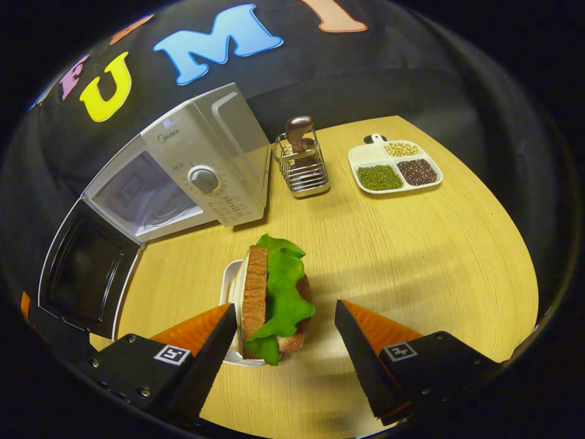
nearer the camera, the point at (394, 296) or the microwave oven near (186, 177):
the point at (394, 296)
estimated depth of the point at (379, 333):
0.09 m
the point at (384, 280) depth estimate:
0.21 m
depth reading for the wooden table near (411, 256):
0.21 m
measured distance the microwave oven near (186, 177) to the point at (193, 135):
0.08 m
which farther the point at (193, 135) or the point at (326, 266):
the point at (326, 266)
